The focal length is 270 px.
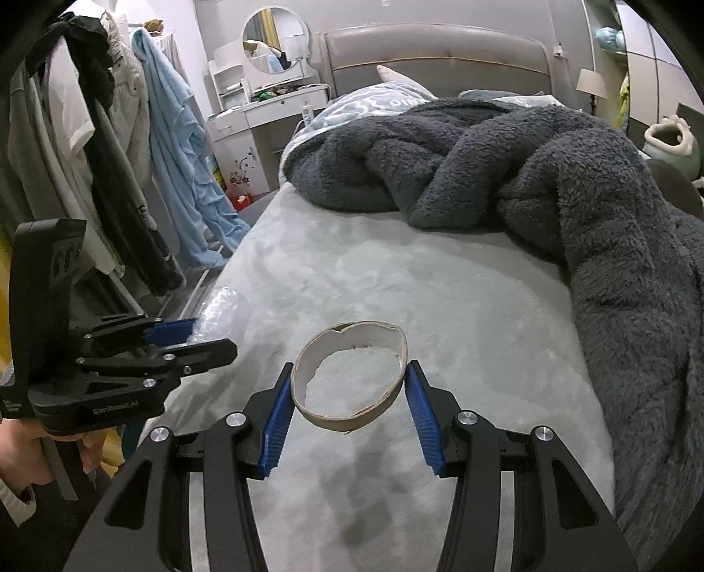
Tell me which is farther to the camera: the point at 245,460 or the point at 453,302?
the point at 453,302

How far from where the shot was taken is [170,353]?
12.7 centimetres

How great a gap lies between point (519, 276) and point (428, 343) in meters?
0.12

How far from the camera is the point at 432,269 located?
25.6 cm

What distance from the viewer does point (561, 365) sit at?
0.506 feet

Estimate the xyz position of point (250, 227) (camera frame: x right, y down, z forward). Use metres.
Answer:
(-0.519, -0.355, 1.288)

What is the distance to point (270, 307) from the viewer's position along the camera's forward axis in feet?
0.84

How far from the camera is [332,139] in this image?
308mm

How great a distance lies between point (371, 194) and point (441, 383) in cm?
26.8

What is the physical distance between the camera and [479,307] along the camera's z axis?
211mm

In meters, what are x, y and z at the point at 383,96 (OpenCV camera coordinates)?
(0.114, -0.722, 0.774)

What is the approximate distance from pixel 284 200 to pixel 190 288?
0.90m

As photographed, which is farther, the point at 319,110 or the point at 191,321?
the point at 319,110

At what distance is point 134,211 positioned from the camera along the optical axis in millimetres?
484

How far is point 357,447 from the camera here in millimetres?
149

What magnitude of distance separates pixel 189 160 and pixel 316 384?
1.11 metres

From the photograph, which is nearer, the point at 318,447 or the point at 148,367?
the point at 148,367

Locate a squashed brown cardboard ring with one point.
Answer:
[350, 376]
